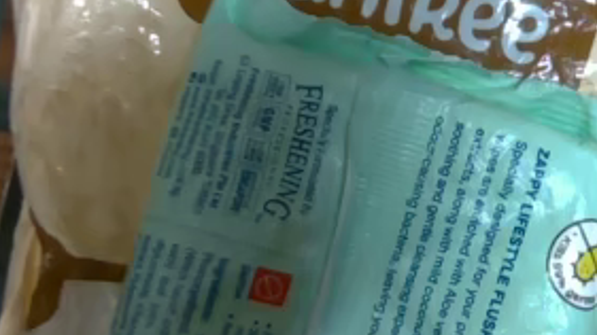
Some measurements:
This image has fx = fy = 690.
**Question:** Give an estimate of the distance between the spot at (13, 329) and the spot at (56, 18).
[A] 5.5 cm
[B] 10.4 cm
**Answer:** A

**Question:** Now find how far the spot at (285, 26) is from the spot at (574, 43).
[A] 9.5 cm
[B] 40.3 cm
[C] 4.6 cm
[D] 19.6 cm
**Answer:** C

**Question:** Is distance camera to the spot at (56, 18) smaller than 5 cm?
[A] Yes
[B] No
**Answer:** B

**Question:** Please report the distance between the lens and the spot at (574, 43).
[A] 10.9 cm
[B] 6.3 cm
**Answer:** A

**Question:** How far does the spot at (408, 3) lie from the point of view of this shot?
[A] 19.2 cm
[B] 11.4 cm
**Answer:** B

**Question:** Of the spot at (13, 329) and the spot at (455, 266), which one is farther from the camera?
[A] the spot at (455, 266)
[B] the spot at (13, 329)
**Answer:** B

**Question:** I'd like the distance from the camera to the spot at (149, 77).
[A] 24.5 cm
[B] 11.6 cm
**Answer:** B

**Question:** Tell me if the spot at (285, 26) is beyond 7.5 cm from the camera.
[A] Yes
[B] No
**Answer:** A

